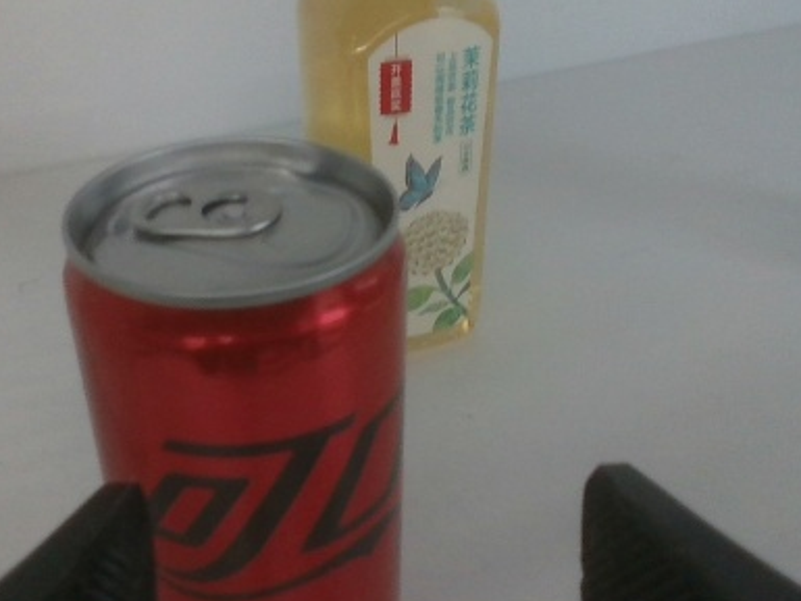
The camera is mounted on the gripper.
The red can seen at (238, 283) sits 43 millimetres from the gripper's fingertips.
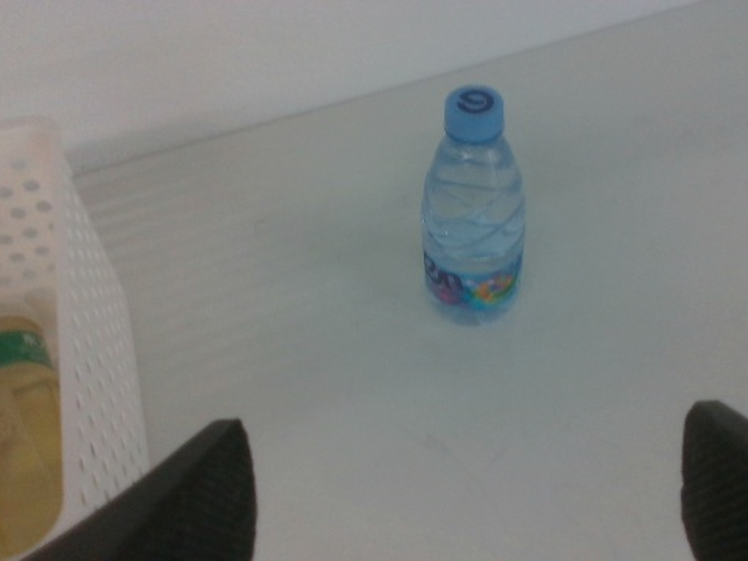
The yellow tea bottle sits 333 millimetres from the gripper's fingertips.
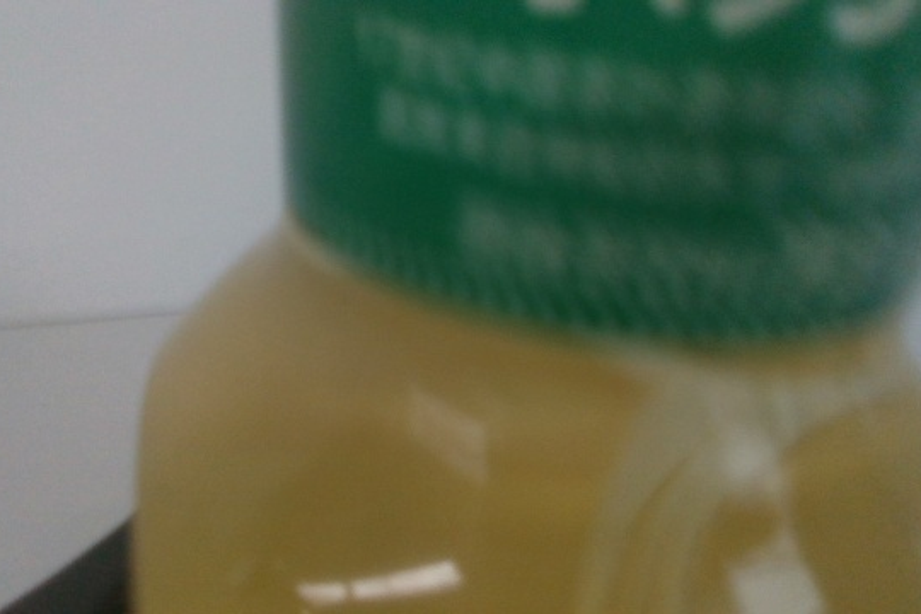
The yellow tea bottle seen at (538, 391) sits 173 millimetres from the gripper's fingertips.
